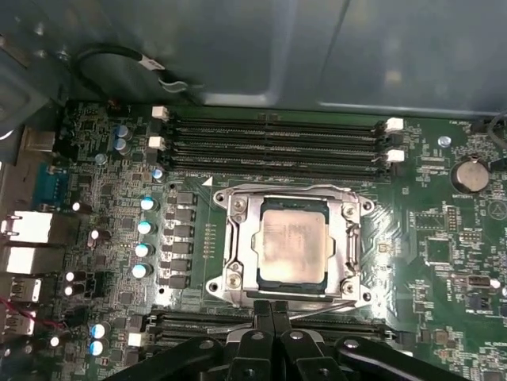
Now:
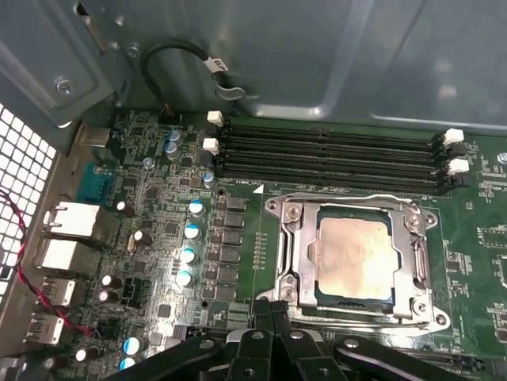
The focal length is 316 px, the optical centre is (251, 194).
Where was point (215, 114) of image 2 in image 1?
[159, 110]
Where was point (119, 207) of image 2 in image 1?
[74, 208]
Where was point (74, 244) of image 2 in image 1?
[33, 250]
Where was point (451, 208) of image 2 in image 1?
[388, 193]
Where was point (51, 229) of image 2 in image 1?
[10, 238]
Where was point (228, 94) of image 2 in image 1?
[171, 87]
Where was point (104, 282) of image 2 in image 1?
[68, 279]
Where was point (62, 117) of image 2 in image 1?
[1, 132]
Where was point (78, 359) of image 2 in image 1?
[53, 344]
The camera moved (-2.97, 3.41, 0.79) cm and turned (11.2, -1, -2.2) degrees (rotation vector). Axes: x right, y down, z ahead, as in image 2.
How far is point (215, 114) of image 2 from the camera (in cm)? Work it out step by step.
Match in image 1: (159, 110)
Lens distortion: small
Without the rotation = (159, 110) rotated by (-11.2, 1, 2.2) degrees = (170, 171)
Shift in y = 171 - 114 = 57 px
Pixels from centre = 171 - 194 = -23 px
Depth = (focal length · move down - pixels from centre · move ahead) / shift = (316 · 3.41 - (-23) · 0.79) / 57 = (1077.56 - (-18.17)) / 57 = 1095.73 / 57 = 19.2 cm
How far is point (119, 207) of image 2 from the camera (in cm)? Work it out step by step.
Match in image 1: (74, 208)
Lens distortion: small
Without the rotation = (74, 208) rotated by (-11.2, 1, 2.2) degrees = (75, 264)
Shift in y = 264 - 207 = 57 px
Pixels from centre = 264 - 194 = 70 px
Depth = (focal length · move down - pixels from centre · move ahead) / shift = (316 · 3.41 - 70 · 0.79) / 57 = (1077.56 - 55.3) / 57 = 1022.26 / 57 = 17.9 cm
